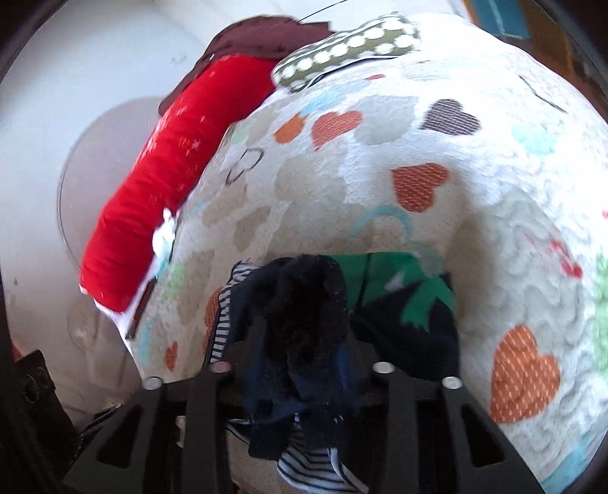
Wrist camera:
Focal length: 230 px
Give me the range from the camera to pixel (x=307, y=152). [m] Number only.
0.303
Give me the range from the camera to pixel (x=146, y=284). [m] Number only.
0.499
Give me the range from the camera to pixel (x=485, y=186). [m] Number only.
0.135
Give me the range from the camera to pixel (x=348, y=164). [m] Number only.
0.243
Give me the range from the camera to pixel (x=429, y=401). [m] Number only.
0.063
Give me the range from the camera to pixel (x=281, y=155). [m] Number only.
0.352
